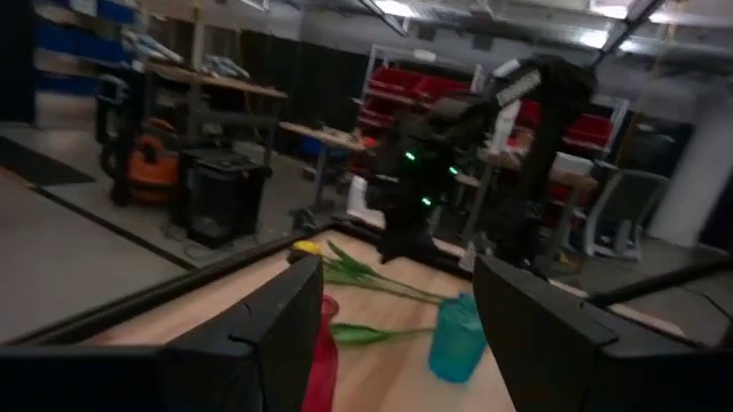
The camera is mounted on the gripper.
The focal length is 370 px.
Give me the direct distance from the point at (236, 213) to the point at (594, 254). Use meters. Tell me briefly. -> Best guess: 2.54 m.
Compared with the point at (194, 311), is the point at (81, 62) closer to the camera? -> no
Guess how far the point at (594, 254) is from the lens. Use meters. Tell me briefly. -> Maybe 2.65 m.
